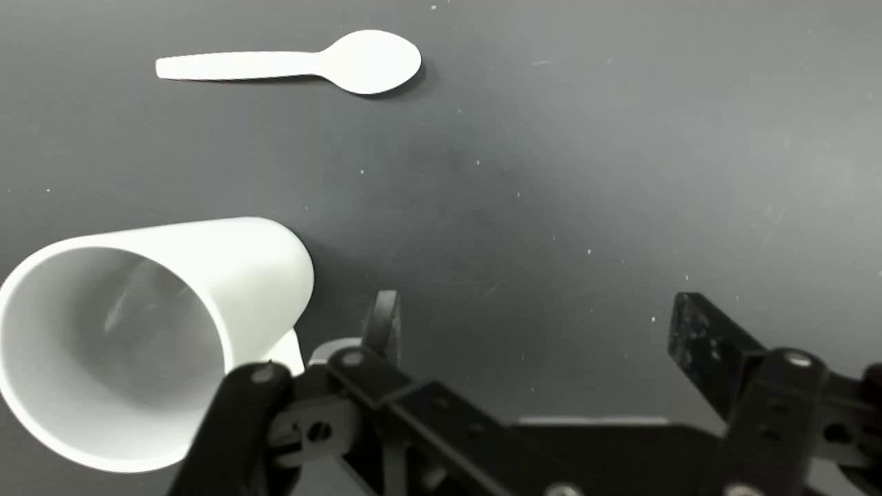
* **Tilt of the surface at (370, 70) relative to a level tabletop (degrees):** 1
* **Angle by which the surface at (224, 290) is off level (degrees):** 87
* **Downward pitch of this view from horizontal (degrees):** 79
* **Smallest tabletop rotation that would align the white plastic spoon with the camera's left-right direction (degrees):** 0
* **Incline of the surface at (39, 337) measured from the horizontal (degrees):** 86
